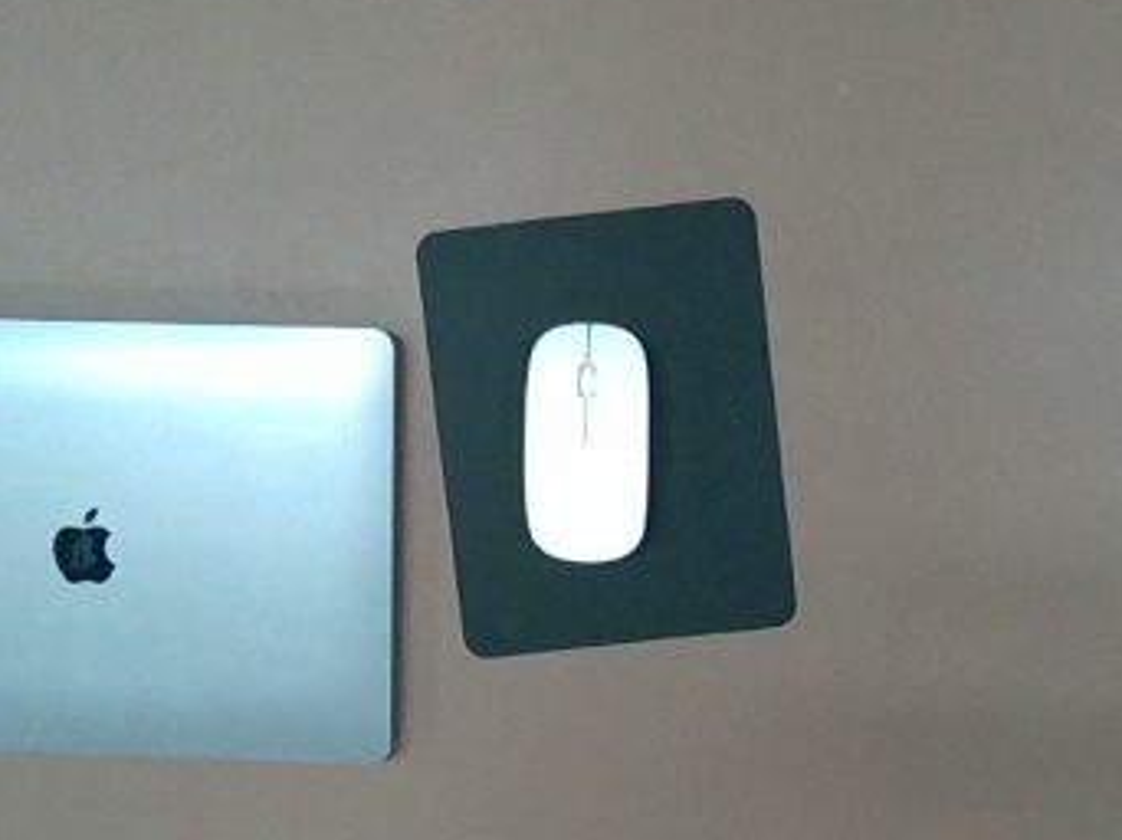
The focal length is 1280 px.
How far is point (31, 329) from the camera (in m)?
0.609
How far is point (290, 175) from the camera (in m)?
0.611
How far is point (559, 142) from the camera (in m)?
0.609
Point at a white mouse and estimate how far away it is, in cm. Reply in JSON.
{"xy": [585, 392], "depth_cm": 60.4}
